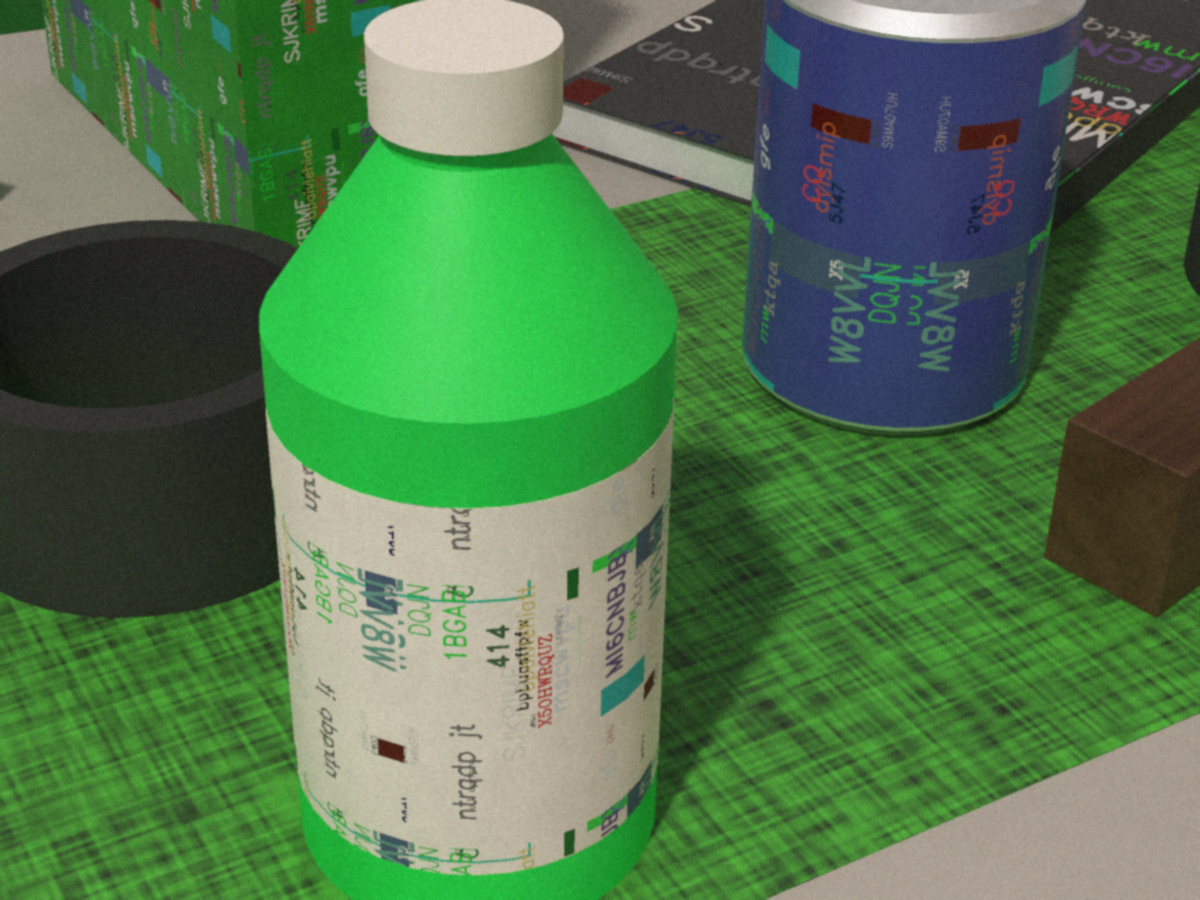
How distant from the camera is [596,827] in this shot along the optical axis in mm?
362

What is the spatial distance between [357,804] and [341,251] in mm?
102

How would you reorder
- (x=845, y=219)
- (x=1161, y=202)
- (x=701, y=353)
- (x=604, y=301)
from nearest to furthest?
(x=604, y=301), (x=845, y=219), (x=701, y=353), (x=1161, y=202)

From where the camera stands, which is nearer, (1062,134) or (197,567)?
(197,567)

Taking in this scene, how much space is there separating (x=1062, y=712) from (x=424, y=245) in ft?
0.612

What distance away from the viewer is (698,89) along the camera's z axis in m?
0.639

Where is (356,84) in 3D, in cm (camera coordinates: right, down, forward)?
(-6.6, -9.9, 55.0)

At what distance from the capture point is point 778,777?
401 millimetres

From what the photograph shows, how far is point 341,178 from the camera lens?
0.562 m

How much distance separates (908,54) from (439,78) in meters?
0.179

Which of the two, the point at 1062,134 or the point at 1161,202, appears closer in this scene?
the point at 1062,134

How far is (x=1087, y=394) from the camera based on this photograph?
52.3 centimetres

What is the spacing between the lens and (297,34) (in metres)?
0.533

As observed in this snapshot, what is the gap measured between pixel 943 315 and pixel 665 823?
15.5 centimetres

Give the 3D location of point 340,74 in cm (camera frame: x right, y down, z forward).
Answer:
(-7.0, -10.1, 54.6)

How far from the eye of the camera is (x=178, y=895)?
37.2 centimetres

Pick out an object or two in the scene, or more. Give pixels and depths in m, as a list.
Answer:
- bottle [471, 485]: 0.311 m

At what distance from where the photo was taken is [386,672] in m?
0.335
